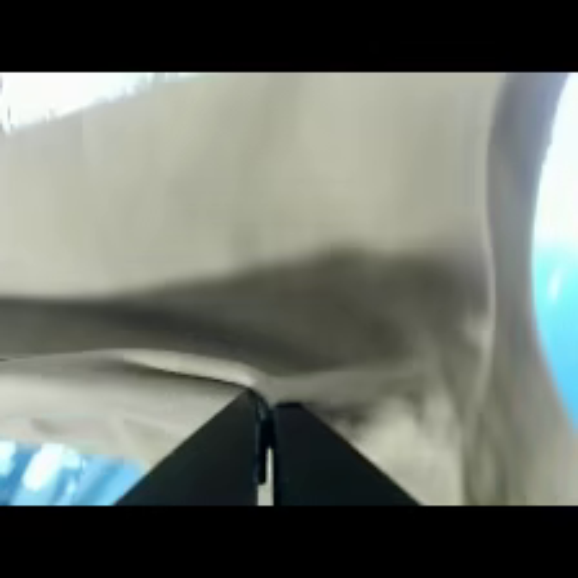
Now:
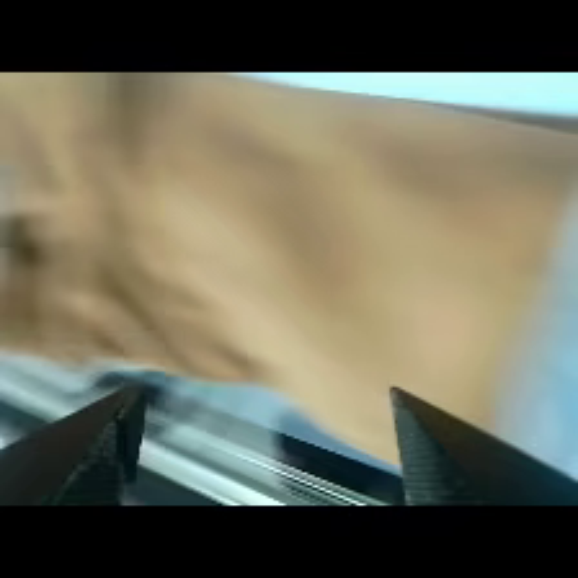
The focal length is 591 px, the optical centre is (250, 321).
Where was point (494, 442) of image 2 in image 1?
on the gripper
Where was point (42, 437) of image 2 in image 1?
on the gripper
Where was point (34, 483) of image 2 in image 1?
on the gripper
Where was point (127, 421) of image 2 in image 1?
on the gripper
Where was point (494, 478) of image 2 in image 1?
on the gripper
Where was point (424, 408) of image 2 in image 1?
on the gripper
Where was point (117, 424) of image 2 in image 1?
on the gripper
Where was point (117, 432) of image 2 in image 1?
on the gripper
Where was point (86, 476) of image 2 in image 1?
on the gripper
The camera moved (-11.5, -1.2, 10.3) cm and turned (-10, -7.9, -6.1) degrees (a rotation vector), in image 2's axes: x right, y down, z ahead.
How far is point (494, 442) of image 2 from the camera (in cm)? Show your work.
In image 1: it moves with the camera, so can't triangulate
Depth by eye ≈ 12.8 cm
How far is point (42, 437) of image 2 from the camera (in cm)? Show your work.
In image 1: it moves with the camera, so can't triangulate
Depth by eye ≈ 12.5 cm
